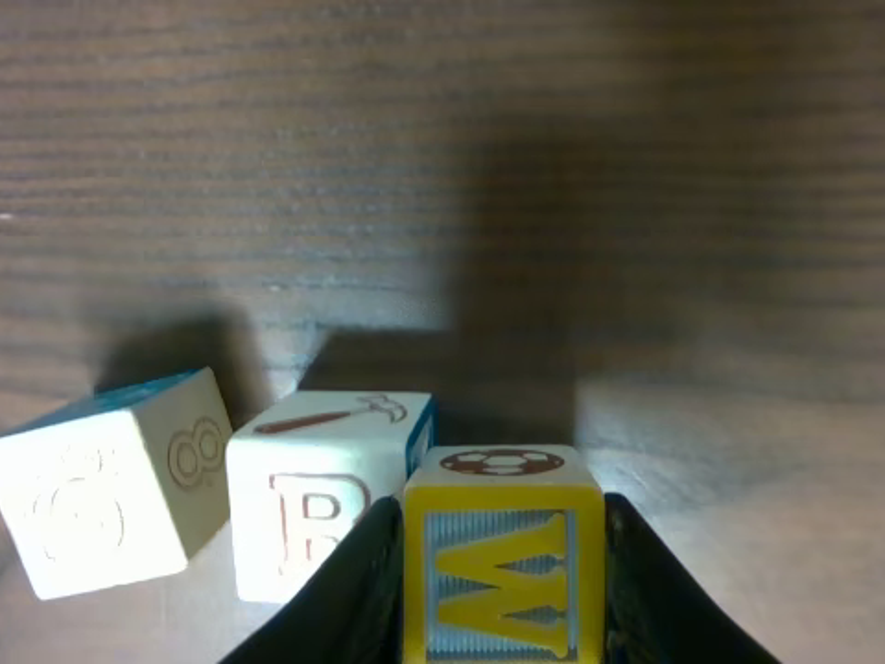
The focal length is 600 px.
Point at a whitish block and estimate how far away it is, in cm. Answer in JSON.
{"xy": [504, 504], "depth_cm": 8.2}
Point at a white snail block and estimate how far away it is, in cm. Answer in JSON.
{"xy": [106, 478], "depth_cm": 10.1}
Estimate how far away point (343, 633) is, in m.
0.062
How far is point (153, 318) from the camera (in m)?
0.127
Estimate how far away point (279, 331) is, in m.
0.126
